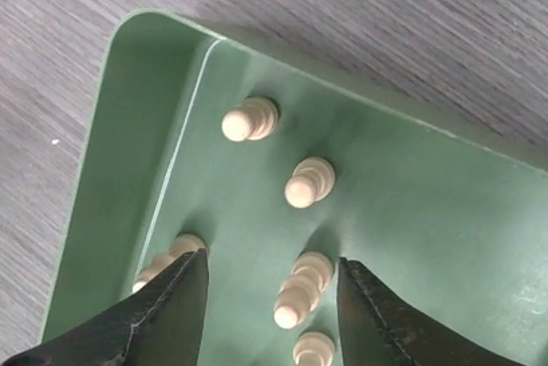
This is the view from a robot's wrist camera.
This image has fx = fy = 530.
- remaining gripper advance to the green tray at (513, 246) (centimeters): 2.6
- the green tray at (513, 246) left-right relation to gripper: right
